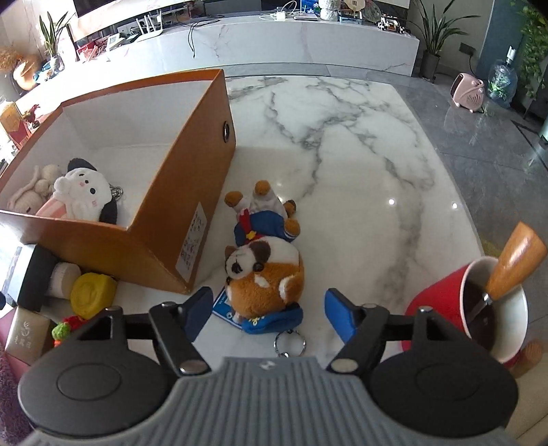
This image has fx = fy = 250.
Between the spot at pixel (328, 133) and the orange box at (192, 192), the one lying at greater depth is the spot at pixel (328, 133).
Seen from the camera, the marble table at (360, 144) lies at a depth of 0.334 m.
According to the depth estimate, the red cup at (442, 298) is 0.149 m from the camera.
